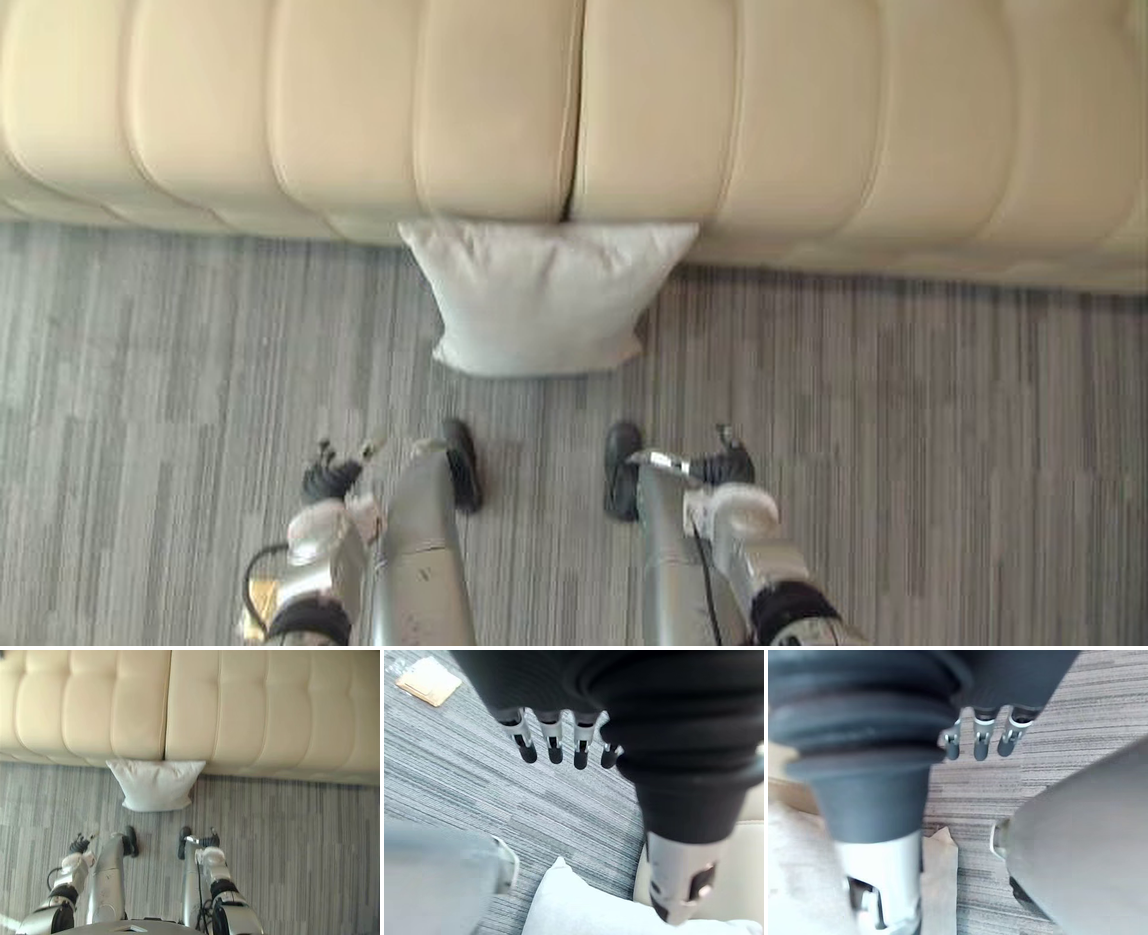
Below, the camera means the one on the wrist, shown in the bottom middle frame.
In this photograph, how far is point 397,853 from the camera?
0.519 feet

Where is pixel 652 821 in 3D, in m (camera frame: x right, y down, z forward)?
(0.026, 0.008, 0.063)

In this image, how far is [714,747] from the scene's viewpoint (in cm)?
4.5

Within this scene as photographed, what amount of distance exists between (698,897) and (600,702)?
8.5cm

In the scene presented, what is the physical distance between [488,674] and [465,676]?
565 mm

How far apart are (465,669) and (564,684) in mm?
41

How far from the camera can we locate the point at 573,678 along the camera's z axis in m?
0.056

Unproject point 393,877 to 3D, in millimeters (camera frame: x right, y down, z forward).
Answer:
(-156, 67, 149)

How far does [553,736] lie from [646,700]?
114 millimetres

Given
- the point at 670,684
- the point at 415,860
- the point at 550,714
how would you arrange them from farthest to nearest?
the point at 415,860
the point at 550,714
the point at 670,684

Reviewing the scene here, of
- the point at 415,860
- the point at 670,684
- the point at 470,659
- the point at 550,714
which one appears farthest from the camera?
the point at 415,860

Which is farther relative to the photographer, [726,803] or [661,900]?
[661,900]

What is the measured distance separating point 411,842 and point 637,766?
0.219 meters

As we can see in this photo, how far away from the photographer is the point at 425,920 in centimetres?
11.8

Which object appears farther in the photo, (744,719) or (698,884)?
(698,884)

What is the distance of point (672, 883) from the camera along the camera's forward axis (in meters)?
0.068

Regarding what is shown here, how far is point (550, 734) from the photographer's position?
0.145 meters

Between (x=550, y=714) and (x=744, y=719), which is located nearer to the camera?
(x=744, y=719)

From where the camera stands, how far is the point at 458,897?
172 mm

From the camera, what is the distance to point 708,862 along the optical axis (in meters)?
0.065

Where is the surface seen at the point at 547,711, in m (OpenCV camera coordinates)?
(-0.014, -0.040, 0.083)

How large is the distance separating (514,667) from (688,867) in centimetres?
9.2

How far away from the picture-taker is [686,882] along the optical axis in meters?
0.067
